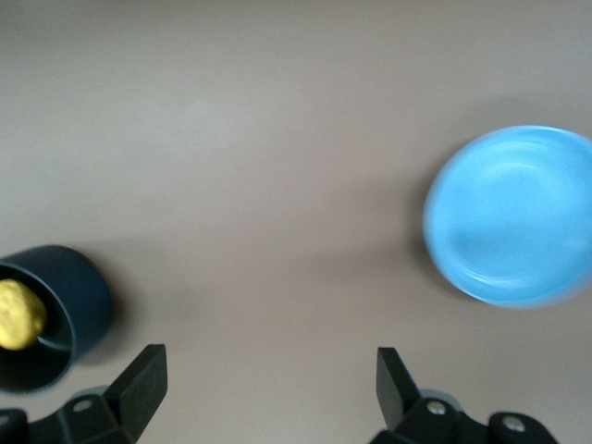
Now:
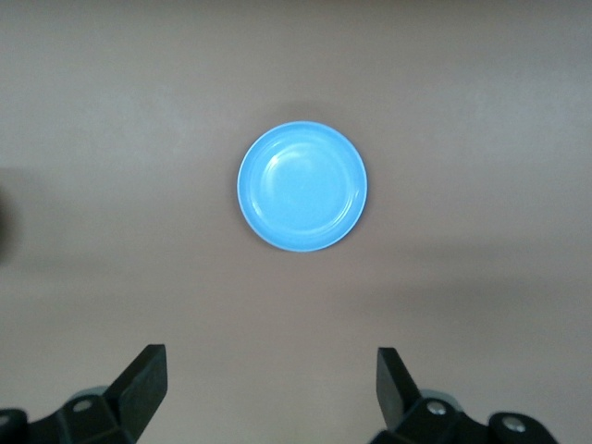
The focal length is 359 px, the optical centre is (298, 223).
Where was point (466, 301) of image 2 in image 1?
out of view
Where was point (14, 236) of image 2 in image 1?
[139, 319]
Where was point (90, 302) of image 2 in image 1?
[239, 389]
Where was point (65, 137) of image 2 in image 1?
[185, 190]
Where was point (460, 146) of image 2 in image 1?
out of view
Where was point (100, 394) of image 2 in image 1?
on the gripper
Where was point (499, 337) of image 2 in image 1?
out of view
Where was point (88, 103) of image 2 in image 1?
[209, 142]
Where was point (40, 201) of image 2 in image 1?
[164, 274]
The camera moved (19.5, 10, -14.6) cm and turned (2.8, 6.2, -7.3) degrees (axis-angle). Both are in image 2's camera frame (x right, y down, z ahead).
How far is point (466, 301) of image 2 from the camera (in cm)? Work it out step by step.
In image 1: out of view, so can't triangulate
Depth by eye ≈ 59.4 cm
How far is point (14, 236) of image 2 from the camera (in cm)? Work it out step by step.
In image 1: (139, 319)
Lens distortion: small
Without the rotation = (139, 319) rotated by (-2.8, -6.2, 7.3) degrees = (74, 319)
Shift in y = 319 - 236 = 83 px
Pixels from centre = 319 - 223 = 96 px
Depth = (focal length × move down - pixels from centre × move ahead) / shift = (359 × 10 - 96 × (-14.6)) / 83 = (3590 - (-1401.6)) / 83 = 4991.6 / 83 = 60.1 cm
